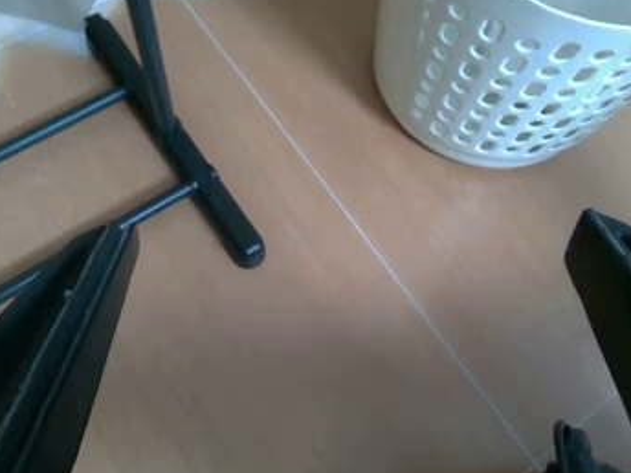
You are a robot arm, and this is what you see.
Depth-wise, which is further back, the surface at x=221, y=418 or the surface at x=184, y=81?
=> the surface at x=184, y=81
How much farther into the scene does the surface at x=199, y=286 lie than the surface at x=540, y=39? Use cm.
=> 19.3 centimeters
distance camera the surface at x=116, y=462
Use cm.
=> 62.6 centimeters
Work out how far the surface at x=94, y=127 is from the surface at x=199, y=286. Use cm.
=> 25.1 centimeters
Using depth, how far is the surface at x=184, y=81 from the surface at x=221, y=418? Use cm.
=> 43.7 centimeters
Could you estimate how far the surface at x=191, y=22 is from the camera? Use cm.
=> 83.5 centimeters
Estimate depth: the surface at x=94, y=127. Use cm.
=> 76.3 centimeters
